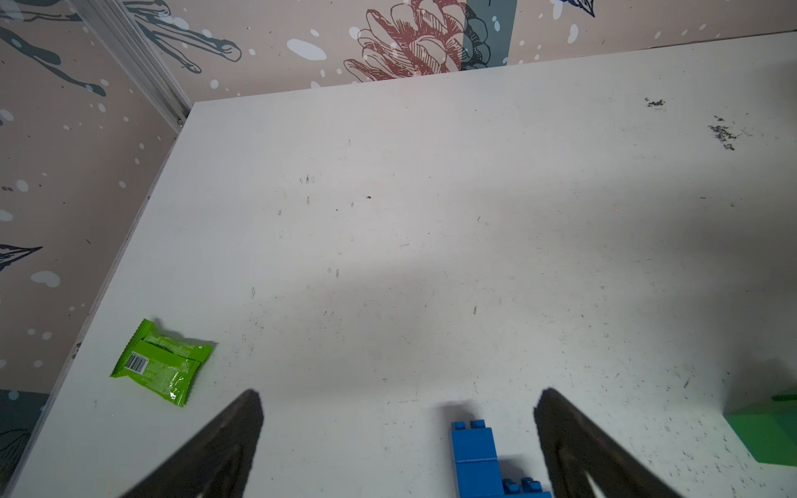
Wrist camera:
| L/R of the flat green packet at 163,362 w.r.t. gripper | Left. |
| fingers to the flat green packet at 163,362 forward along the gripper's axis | 134 millimeters. |
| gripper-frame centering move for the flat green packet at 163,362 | 228 millimeters to the left, then 133 millimeters down. |
